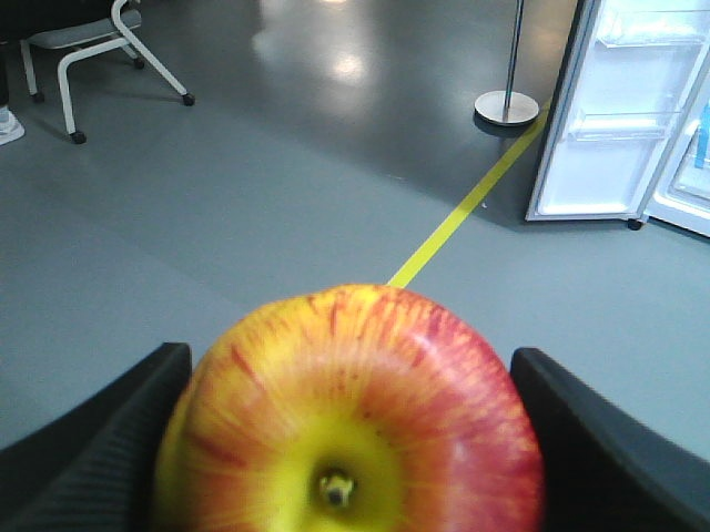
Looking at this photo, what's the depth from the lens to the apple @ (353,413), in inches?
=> Looks like 3.5 inches.
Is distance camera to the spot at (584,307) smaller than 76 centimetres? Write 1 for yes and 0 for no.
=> 0
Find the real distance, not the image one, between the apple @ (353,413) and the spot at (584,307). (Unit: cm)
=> That's roughly 167.3 centimetres.
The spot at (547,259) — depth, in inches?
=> The depth is 69.2 inches.
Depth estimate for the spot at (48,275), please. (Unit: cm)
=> Maybe 177.4 centimetres.
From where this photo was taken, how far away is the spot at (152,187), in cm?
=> Close to 209.7 centimetres.
